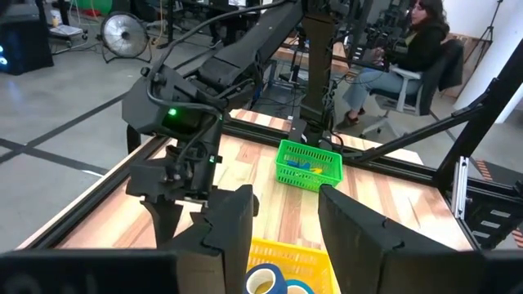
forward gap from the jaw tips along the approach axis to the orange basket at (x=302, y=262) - 227 millimetres.
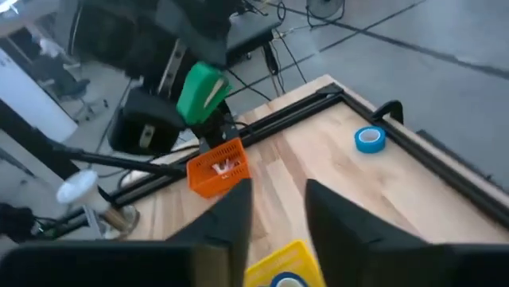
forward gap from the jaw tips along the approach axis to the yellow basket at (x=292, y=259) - 223 millimetres.
